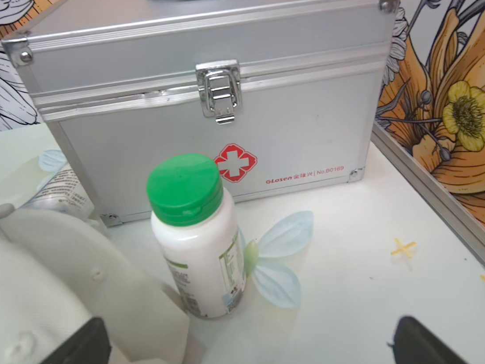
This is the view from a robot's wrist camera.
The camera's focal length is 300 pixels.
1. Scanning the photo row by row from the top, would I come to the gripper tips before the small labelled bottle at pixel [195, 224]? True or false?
false
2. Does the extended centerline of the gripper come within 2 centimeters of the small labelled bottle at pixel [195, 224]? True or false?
false
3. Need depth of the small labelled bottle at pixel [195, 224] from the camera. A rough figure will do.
approximately 16 centimeters
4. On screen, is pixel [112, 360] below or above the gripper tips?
below
